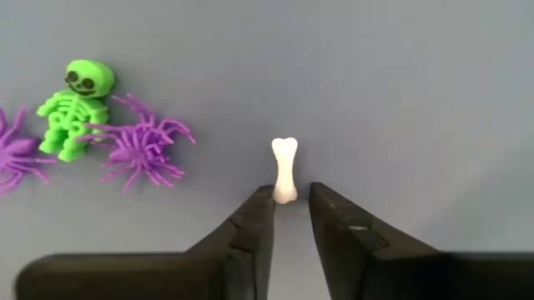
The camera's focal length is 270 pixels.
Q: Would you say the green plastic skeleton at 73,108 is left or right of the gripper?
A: My answer: left.
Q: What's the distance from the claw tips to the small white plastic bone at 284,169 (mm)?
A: Around 14 mm, I'd say.
